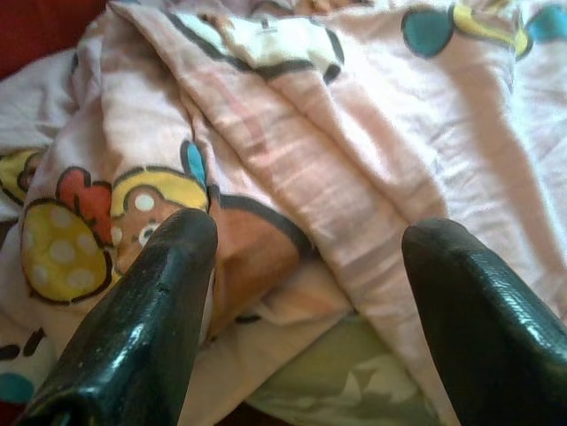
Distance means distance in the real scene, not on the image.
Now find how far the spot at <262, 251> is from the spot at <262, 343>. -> Roughly 7.1 centimetres
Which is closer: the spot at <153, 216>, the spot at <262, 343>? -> The spot at <153, 216>
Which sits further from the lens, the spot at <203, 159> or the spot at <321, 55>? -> The spot at <321, 55>
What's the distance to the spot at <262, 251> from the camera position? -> Roughly 20.7 centimetres
